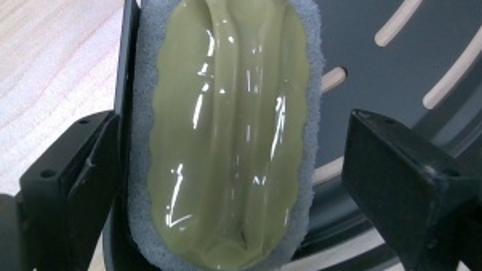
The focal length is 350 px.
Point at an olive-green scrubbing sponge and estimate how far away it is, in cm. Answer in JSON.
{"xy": [231, 117], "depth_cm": 12.6}
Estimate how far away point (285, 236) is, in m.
0.144
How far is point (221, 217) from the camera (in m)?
0.129
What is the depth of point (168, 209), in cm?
13.5
